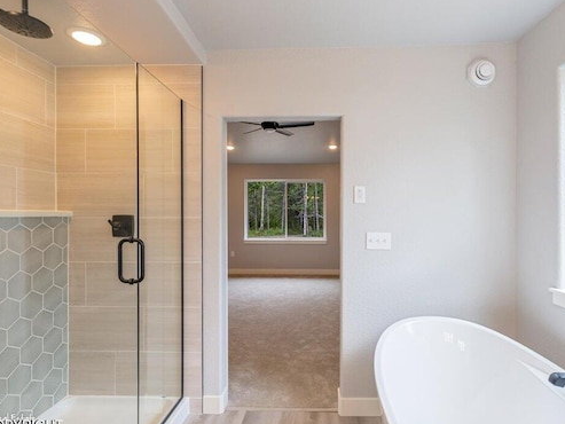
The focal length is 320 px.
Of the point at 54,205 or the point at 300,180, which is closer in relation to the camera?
the point at 54,205

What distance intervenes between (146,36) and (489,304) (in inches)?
108

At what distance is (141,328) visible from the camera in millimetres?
2141

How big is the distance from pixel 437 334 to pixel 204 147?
194 cm

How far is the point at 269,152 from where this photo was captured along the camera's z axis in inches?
236

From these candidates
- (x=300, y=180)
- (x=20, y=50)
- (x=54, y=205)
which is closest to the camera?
(x=20, y=50)

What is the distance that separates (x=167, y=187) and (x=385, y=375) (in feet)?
5.70

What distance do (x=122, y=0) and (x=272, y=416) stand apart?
2547 mm

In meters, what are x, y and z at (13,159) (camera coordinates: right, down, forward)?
(-1.43, -0.28, 1.80)

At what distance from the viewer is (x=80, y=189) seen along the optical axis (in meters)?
2.13

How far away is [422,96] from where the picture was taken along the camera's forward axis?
2088 mm

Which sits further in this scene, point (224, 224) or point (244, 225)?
point (244, 225)

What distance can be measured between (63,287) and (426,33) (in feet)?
9.15

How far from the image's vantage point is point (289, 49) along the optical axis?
2.17 m

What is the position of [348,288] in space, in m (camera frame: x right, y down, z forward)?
(0.46, 0.52, 2.17)

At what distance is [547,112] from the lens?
5.72 feet

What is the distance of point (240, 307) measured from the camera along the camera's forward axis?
4.71 meters

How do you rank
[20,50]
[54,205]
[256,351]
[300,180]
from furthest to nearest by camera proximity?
[300,180]
[256,351]
[54,205]
[20,50]

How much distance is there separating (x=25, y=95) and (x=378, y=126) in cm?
210

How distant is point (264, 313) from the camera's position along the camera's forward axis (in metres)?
4.42

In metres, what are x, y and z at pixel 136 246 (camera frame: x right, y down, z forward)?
(-0.92, 0.22, 2.11)

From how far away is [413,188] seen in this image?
6.94 feet

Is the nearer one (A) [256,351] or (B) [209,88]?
(B) [209,88]
